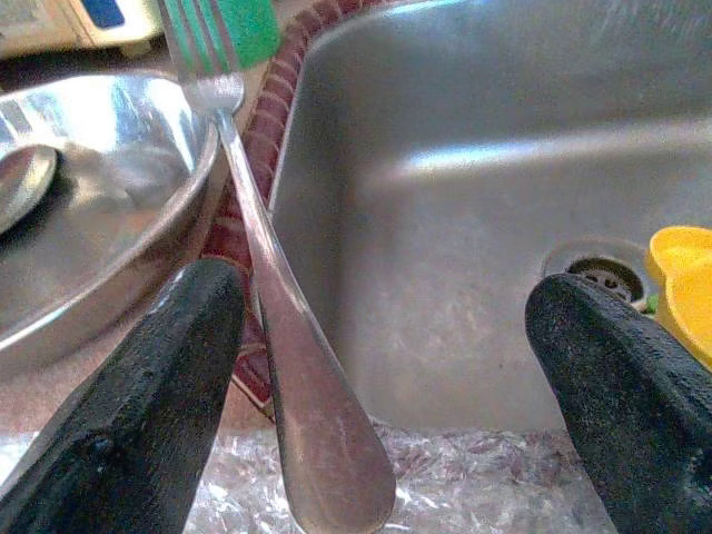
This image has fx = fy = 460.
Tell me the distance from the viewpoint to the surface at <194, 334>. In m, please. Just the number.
0.075
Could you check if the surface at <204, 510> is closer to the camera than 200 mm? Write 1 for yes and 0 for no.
1
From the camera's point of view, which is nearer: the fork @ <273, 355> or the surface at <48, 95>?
fork @ <273, 355>
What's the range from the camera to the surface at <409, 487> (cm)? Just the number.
8.3
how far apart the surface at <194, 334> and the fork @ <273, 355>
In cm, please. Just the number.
2.8
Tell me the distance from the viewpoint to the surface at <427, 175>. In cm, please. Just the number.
38.9
